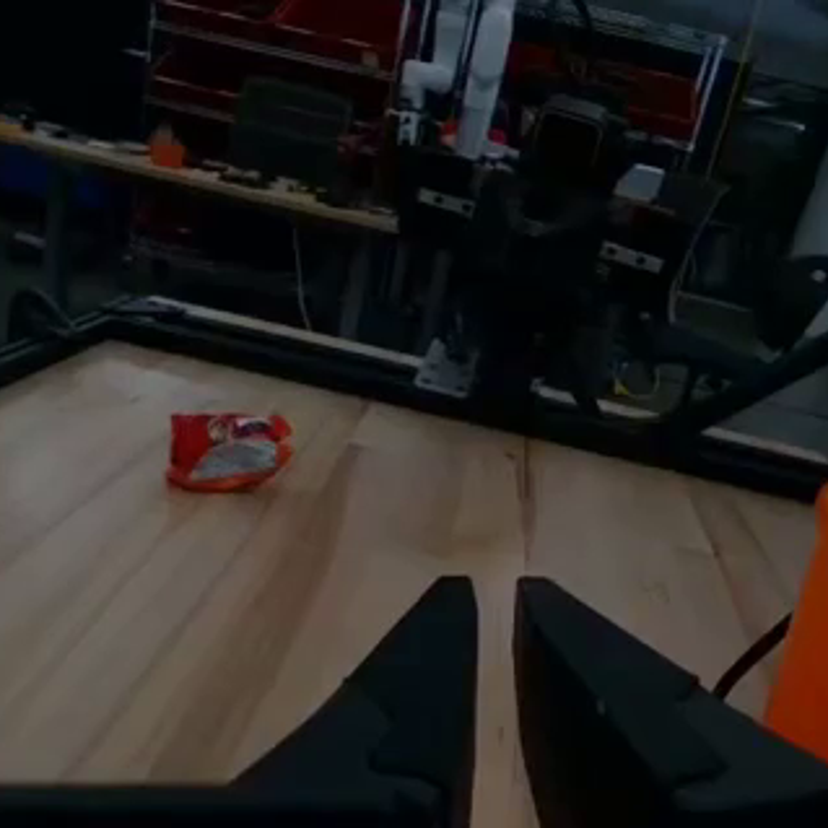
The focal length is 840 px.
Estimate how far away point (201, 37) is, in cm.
371.5
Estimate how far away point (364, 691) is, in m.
0.073
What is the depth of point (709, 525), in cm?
64.9
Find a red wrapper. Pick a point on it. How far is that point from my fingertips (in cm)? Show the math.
Where the fingertips would meet: at (504, 623), depth ≈ 11.0 cm
Red wrapper: at (232, 450), depth ≈ 52.8 cm
Ahead = object depth - fingertip depth = 52.8 - 11.0 = 41.8 cm
Right of the fingertips ≈ -13.2 cm
Down from the fingertips ≈ -3.5 cm
Straight-line distance = sqrt(ahead^2 + right^2 + down^2) = sqrt(41.8^2 + (-13.2)^2 + (-3.5)^2) = 44.0 cm
